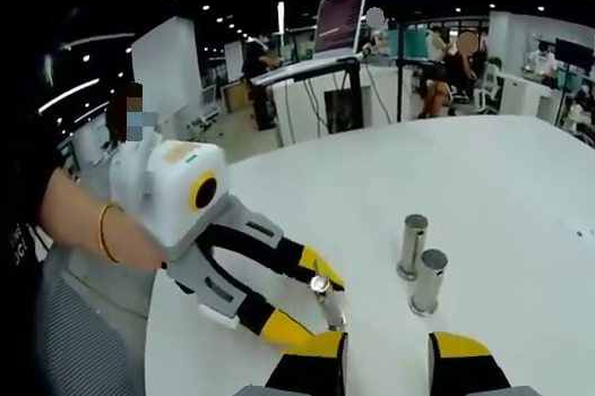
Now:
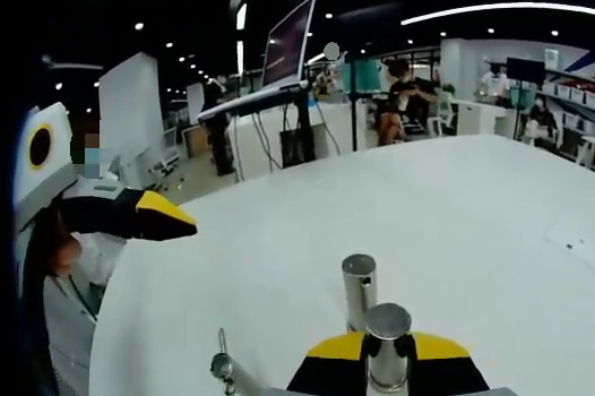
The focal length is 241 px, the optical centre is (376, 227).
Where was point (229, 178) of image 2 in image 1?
[268, 133]
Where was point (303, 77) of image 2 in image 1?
[359, 50]
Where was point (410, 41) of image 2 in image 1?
[458, 9]
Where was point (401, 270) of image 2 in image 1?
[440, 231]
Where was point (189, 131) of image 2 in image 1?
[228, 88]
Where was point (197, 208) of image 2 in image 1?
[257, 165]
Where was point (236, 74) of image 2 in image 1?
[277, 32]
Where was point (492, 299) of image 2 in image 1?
[507, 263]
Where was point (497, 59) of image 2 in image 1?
[545, 37]
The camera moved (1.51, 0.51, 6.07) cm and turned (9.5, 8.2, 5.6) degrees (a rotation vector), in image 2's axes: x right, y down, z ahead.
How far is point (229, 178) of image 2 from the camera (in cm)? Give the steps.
In image 1: (268, 133)
Lens distortion: too large to triangulate
Depth by eye ≈ 256.4 cm
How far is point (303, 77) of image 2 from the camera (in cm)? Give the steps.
In image 1: (359, 50)
Lens distortion: too large to triangulate
Depth by eye ≈ 44.6 cm
